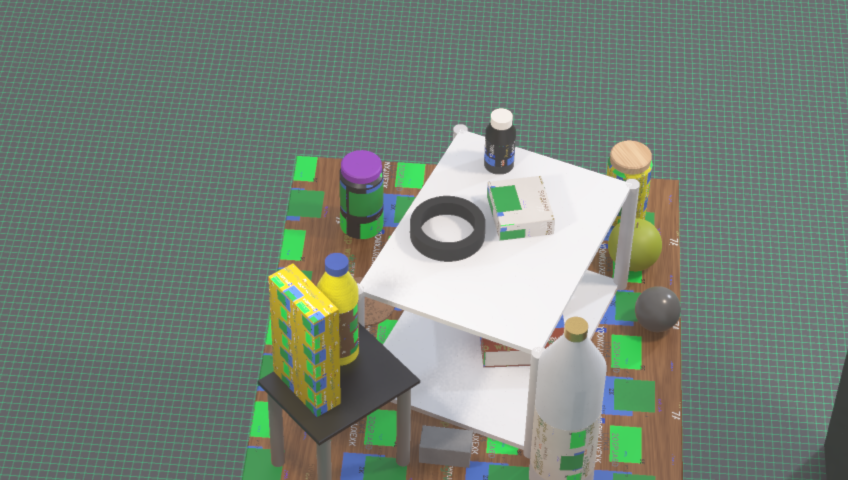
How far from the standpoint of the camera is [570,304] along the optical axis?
10.098 feet

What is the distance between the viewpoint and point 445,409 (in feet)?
9.632

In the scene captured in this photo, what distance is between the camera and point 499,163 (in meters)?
2.960

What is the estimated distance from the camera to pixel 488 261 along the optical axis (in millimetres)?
2858

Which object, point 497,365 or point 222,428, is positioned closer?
point 497,365

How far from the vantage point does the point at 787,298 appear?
3976 mm

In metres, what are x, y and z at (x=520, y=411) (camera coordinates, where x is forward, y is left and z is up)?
(2.936, -0.135, -0.240)

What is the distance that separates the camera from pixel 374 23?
177.79 inches

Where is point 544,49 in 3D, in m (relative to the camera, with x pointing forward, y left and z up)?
(4.465, -0.257, 0.406)

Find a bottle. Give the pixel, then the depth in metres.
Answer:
[500, 143], 2.932 metres

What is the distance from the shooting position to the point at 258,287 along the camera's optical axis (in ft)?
13.038

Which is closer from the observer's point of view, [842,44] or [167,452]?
[167,452]

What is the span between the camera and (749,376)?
3840mm

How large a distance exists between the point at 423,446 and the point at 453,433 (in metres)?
0.047

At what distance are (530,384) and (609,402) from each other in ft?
0.717

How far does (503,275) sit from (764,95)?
168.6 cm

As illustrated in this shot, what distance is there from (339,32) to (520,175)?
5.218 feet

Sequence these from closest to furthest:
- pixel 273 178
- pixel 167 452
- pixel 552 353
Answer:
pixel 552 353 < pixel 167 452 < pixel 273 178
